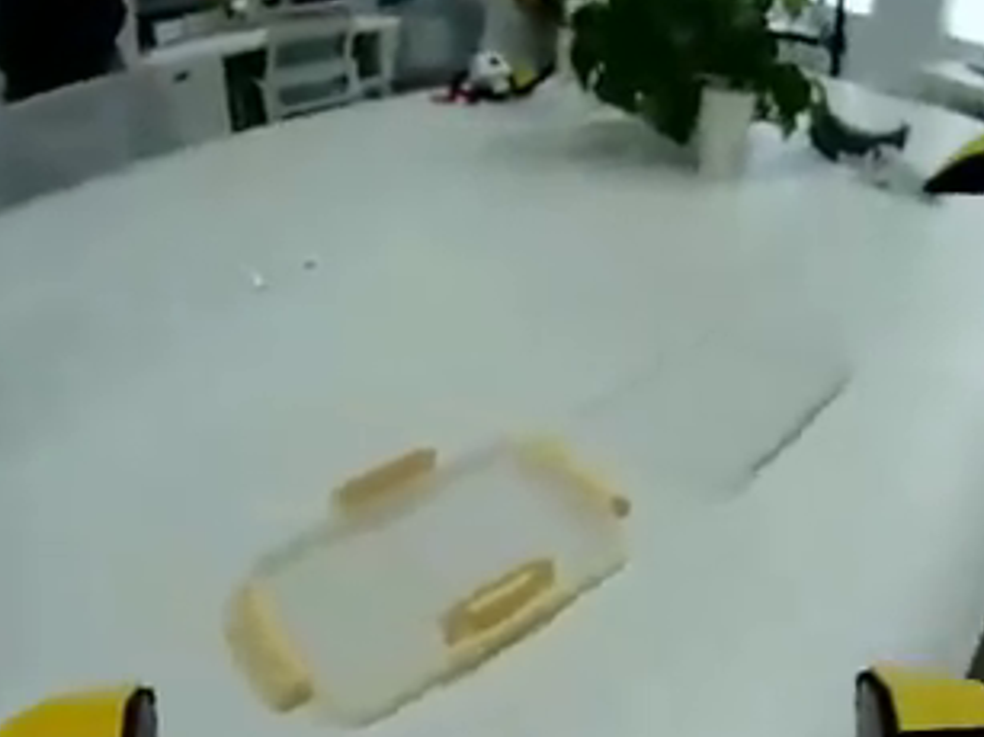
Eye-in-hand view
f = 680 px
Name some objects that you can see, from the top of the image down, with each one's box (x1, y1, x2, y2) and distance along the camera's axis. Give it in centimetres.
1. office chair: [263, 10, 362, 122], 266.8 cm
2. panda plush toy: [446, 51, 548, 103], 116.6 cm
3. clear plastic container lid: [231, 439, 628, 724], 32.4 cm

